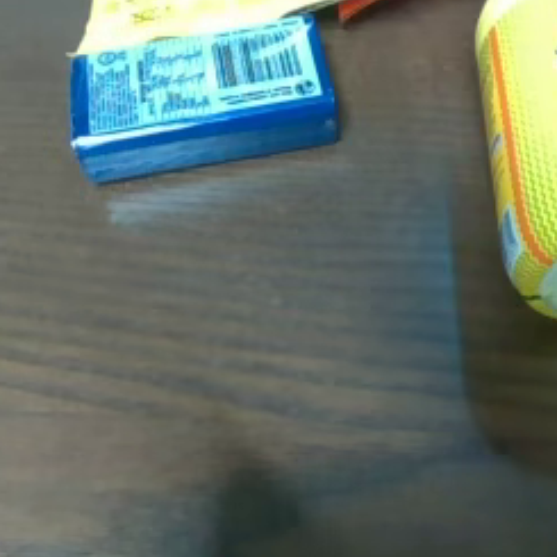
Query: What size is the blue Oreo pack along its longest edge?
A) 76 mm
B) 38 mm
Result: A)
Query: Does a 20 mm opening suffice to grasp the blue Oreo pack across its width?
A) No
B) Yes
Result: A)
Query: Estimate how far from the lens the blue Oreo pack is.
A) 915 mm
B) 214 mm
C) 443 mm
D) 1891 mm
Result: B)
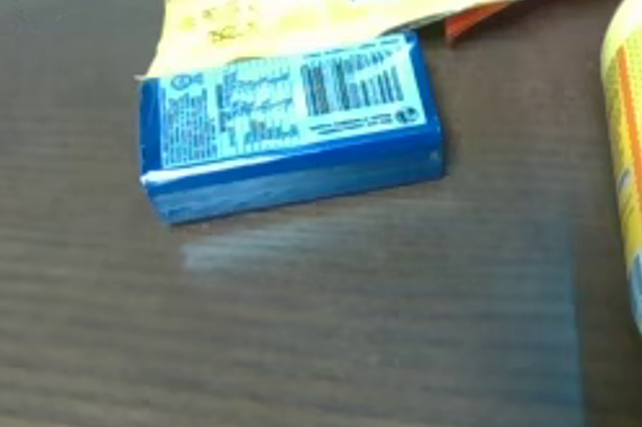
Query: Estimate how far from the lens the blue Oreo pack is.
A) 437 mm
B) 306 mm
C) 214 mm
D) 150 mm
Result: C)
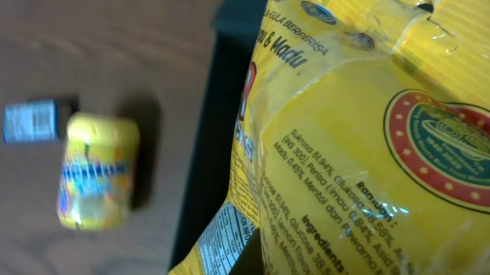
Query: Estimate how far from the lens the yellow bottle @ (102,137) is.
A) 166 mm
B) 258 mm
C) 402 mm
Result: B)
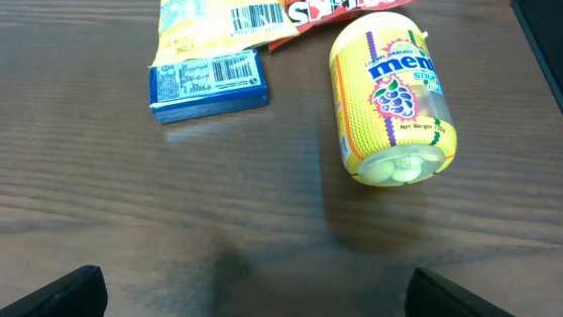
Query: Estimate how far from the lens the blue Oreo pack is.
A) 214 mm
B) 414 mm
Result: A)
